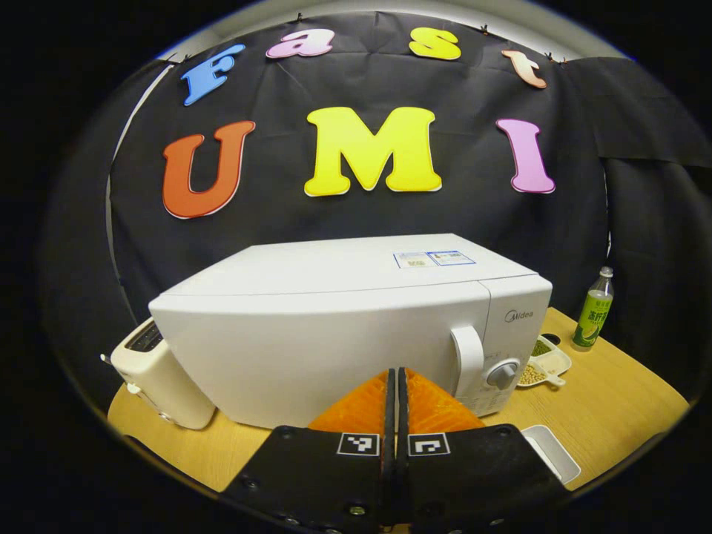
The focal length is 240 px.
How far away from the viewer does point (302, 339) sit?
0.169 meters

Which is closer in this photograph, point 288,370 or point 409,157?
point 288,370

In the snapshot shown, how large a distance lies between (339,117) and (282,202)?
11.59 inches

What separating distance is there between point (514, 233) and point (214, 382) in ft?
2.512

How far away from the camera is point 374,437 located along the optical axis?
6.6cm

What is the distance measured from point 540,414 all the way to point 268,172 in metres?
0.780

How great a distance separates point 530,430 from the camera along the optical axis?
0.544ft

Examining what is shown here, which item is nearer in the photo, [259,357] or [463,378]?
[463,378]

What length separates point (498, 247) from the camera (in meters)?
0.585

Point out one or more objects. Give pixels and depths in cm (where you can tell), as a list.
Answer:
- door handle (468, 362): 14.6 cm
- flat white tray (551, 454)
- round knob (503, 373): 17.8 cm
- white toaster (158, 385)
- microwave oven (343, 327): 16.3 cm

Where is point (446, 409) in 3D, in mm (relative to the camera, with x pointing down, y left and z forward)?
(76, -38, 86)

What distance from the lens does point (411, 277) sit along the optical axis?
195 mm

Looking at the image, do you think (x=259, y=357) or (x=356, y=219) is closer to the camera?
(x=259, y=357)

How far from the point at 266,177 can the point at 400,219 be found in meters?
0.364

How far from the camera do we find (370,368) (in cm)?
17.8

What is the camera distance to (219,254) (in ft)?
1.790

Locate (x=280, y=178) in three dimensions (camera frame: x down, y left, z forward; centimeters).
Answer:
(-24.7, 19.6, 53.6)

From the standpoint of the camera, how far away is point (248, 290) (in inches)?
7.60
